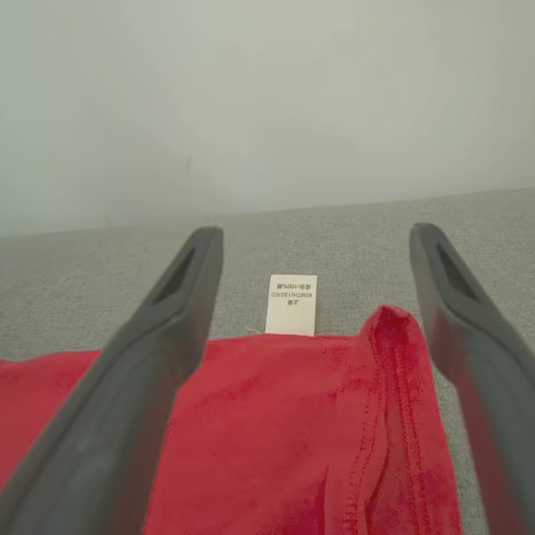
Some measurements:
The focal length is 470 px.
* **dist the label at (291, 287) to the red fabric at (304, 452) (centimetres):** 9
* **the label/the red fabric at (304, 452) farther from lens:** label
